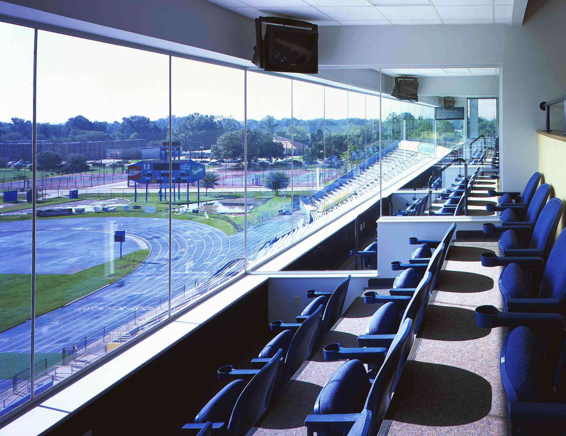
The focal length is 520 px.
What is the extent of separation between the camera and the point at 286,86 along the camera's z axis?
5793 millimetres

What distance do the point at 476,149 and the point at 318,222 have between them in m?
1.89

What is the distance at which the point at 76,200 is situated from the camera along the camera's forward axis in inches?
134

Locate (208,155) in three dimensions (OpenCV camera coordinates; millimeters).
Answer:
(-708, -599, 5000)

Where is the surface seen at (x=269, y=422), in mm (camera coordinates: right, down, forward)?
(-64, 960, 2461)

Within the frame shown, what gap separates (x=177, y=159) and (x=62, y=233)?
1.49 m

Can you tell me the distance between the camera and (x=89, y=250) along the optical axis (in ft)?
11.5

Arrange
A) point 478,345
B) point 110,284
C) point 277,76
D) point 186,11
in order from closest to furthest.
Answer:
1. point 478,345
2. point 110,284
3. point 186,11
4. point 277,76

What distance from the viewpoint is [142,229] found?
406 cm

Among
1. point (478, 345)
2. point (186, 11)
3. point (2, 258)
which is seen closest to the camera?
point (478, 345)

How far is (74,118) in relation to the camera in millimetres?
3359

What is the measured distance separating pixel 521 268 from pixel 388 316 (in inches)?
29.7

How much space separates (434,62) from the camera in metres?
5.46

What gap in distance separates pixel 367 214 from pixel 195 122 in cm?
226

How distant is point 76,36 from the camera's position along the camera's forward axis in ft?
11.4

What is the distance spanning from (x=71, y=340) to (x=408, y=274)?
7.44 ft

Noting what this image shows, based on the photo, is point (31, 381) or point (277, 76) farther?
point (277, 76)

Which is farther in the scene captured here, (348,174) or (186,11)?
(348,174)

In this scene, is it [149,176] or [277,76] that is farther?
[277,76]

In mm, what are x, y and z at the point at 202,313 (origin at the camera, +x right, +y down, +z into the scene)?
(-733, 876, 4777)

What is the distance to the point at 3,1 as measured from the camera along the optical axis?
9.06 ft

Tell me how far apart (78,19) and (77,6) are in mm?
71

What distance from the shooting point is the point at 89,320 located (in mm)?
3510
